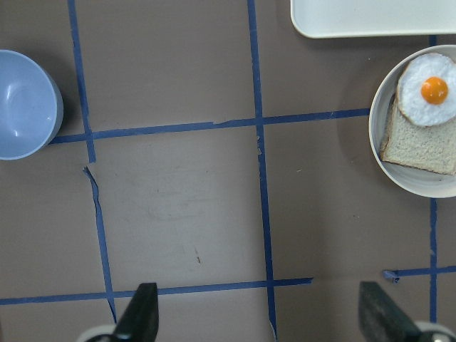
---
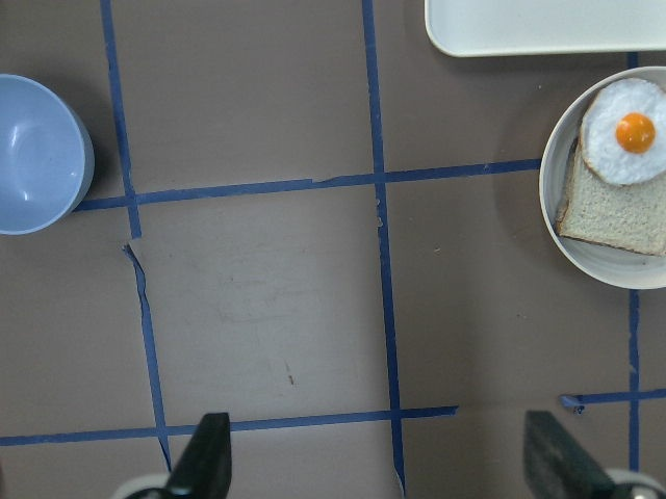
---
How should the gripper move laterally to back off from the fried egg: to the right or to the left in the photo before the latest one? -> left
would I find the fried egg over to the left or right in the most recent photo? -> right
